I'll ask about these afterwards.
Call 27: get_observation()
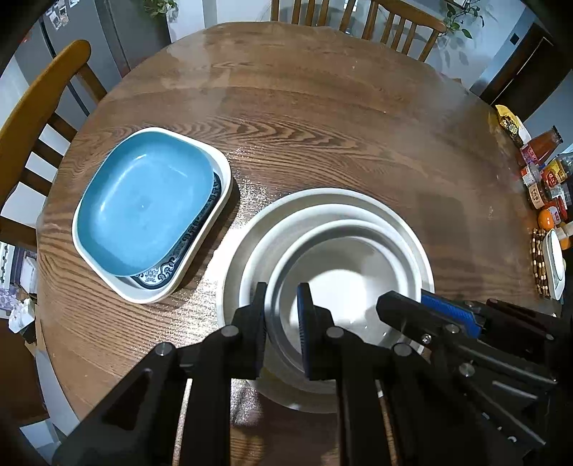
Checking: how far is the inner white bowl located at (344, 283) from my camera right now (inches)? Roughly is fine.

Roughly 5in from the viewpoint.

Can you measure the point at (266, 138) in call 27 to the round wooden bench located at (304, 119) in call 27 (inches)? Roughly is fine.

2in or so.

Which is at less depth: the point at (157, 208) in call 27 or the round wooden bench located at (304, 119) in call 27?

The point at (157, 208) in call 27 is nearer.

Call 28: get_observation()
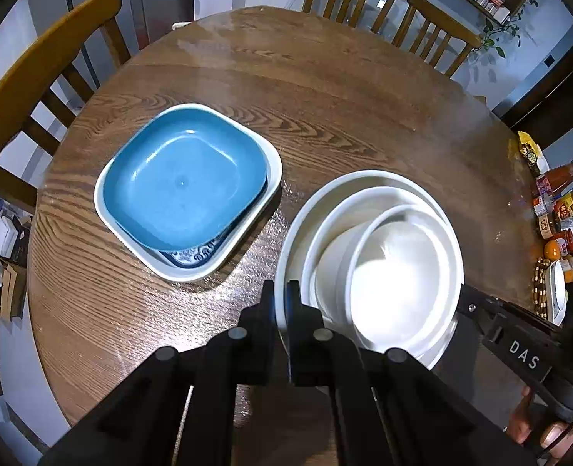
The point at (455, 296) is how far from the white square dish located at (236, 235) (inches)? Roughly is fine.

Straight line: 6in.

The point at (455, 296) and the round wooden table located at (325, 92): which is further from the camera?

The round wooden table located at (325, 92), by depth.

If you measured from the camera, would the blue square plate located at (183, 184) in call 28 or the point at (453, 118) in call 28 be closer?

the blue square plate located at (183, 184) in call 28

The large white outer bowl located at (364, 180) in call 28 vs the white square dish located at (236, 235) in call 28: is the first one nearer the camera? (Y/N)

Y

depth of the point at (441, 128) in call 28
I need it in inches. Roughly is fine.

I'd estimate 12in.

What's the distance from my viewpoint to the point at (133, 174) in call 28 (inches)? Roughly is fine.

Its depth is about 7in.

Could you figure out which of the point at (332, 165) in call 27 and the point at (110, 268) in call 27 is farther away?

The point at (332, 165) in call 27 is the farther one.

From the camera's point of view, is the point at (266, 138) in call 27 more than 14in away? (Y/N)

N

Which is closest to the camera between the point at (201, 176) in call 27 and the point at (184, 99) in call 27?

The point at (201, 176) in call 27, I think.

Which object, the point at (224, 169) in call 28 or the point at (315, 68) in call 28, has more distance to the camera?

The point at (315, 68) in call 28, it's more distant.

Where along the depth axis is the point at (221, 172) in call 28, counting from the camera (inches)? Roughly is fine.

I'd estimate 8in.

